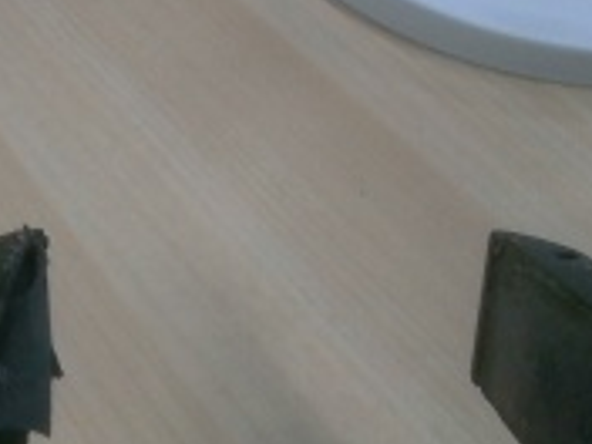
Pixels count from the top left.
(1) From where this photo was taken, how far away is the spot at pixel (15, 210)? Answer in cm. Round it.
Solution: 17 centimetres
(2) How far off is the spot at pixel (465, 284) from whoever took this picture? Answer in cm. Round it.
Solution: 17 centimetres
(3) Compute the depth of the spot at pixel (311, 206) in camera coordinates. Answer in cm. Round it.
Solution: 18 centimetres
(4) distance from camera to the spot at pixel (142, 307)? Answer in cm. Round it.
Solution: 16 centimetres
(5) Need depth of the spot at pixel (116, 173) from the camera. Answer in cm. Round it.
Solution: 18 centimetres
